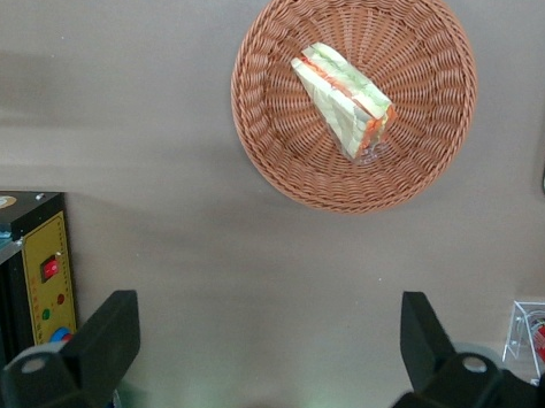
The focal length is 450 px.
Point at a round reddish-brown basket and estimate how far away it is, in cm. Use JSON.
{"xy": [393, 29], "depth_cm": 55.7}
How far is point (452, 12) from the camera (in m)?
0.512
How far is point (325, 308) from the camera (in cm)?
65.6
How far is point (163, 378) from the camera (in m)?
0.680
